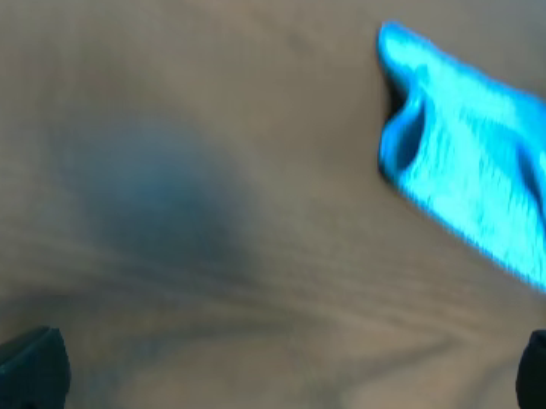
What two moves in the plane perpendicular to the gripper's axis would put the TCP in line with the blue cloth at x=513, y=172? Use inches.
6.5in to the right, 3.2in down
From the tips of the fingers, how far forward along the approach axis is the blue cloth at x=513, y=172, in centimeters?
approximately 25.6cm
